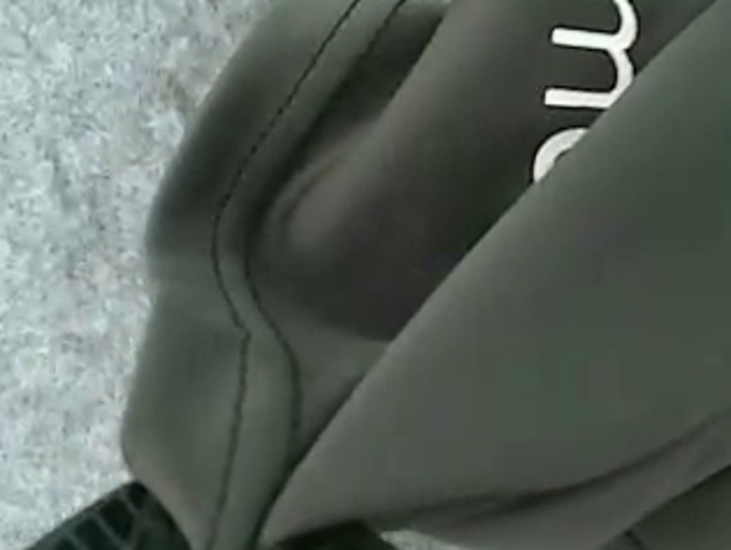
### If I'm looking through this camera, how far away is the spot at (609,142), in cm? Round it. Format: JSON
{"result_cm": 14}

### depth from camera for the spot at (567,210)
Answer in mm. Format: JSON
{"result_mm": 138}

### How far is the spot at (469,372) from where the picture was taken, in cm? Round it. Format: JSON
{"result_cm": 14}

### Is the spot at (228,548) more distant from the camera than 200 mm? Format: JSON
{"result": false}

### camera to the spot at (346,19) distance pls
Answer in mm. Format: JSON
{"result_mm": 168}

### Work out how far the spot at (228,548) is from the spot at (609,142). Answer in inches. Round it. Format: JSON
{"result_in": 3}

